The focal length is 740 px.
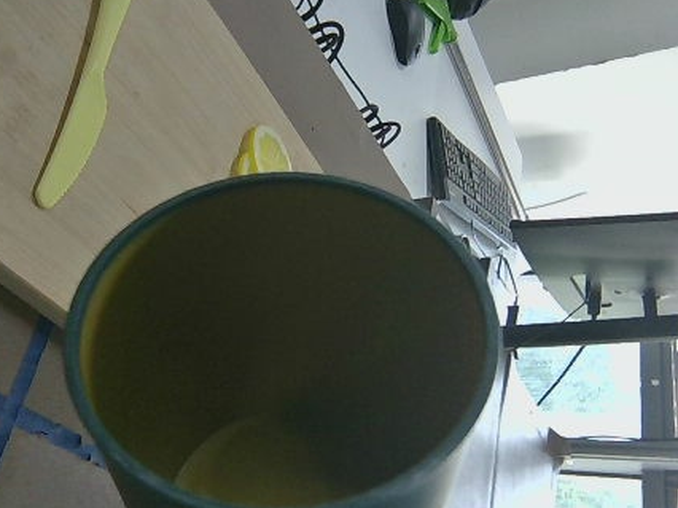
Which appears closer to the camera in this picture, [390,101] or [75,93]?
[75,93]

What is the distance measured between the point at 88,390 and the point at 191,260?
1.52 inches

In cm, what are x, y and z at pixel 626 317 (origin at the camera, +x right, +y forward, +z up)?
(47.6, 127.0, -10.6)

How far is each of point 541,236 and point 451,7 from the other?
49.0cm

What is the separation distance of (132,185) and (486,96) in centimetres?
125.5

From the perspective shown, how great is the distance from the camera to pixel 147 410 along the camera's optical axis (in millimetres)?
162

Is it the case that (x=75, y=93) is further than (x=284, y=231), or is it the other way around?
(x=75, y=93)

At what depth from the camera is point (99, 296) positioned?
0.14 meters

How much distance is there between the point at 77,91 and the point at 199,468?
249 mm

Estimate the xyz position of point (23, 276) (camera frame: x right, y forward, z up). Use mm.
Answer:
(-145, 330, -10)

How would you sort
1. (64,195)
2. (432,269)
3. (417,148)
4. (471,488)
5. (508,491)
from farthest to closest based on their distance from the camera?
(417,148) → (508,491) → (471,488) → (64,195) → (432,269)

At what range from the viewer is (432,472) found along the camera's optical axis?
113 millimetres

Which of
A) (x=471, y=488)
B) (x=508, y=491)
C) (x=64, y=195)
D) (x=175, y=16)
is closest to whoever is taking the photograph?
(x=64, y=195)

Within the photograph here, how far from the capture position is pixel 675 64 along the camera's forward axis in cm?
228.9

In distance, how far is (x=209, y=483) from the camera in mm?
181

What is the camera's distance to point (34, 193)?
339mm

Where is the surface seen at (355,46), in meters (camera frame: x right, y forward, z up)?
(0.021, 0.989, 0.274)

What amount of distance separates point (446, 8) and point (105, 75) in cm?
103.3

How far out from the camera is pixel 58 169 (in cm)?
35.3

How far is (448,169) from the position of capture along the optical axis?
1206mm

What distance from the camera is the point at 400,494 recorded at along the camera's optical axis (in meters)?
0.11

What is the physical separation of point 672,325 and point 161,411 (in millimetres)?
1191

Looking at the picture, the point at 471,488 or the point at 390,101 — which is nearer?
the point at 471,488
